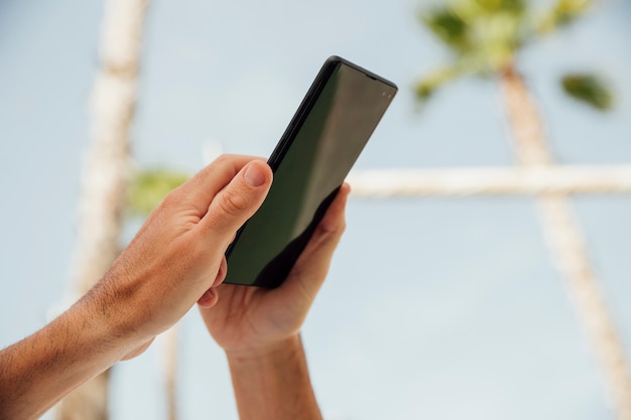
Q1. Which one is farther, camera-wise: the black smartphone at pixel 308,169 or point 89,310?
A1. the black smartphone at pixel 308,169

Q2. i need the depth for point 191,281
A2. about 49.4cm

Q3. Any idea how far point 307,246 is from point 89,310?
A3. about 18.3cm

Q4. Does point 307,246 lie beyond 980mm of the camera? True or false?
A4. false

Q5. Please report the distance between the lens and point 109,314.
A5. about 47.6cm

